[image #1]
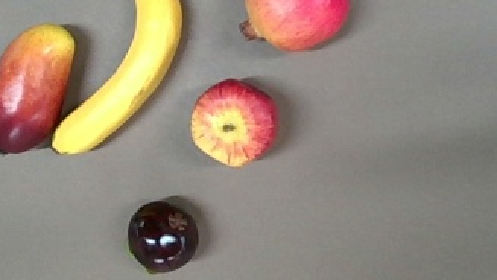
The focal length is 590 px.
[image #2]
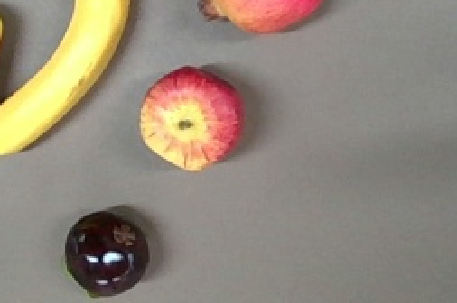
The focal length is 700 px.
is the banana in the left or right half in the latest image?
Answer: left
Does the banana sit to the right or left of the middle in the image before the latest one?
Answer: left
